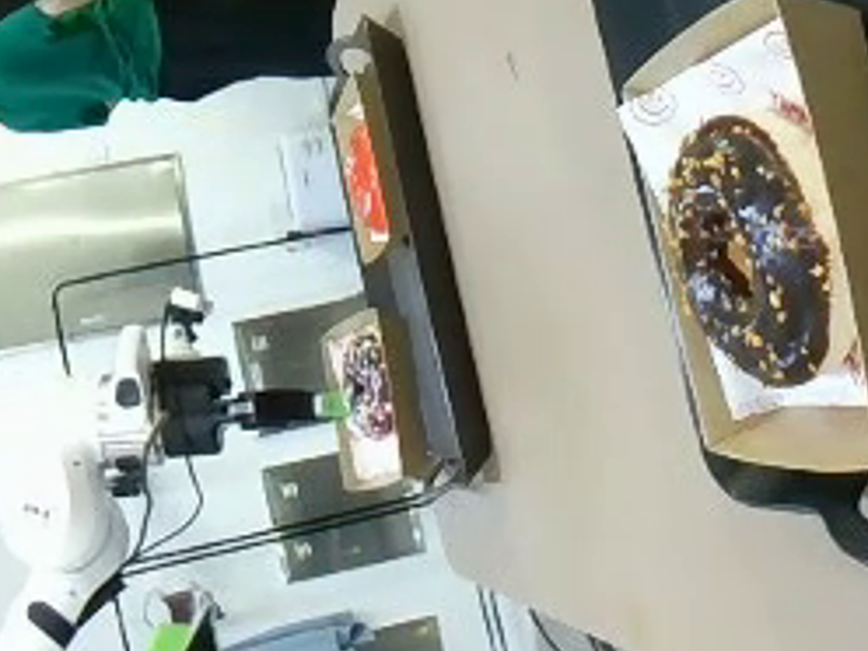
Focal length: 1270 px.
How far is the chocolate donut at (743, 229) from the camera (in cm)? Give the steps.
True size ≈ 9.2 cm
Opposite edges: (703, 123), (798, 383)
Apparent size = √((798 - 703)² + (383 - 123)²) = 277 px
Distance from the camera = focal length × true size / apparent size = 1270 × 9.2 / 277 = 42.2 cm
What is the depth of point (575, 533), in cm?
79.8
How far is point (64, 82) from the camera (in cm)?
280.3
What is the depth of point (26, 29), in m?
2.729
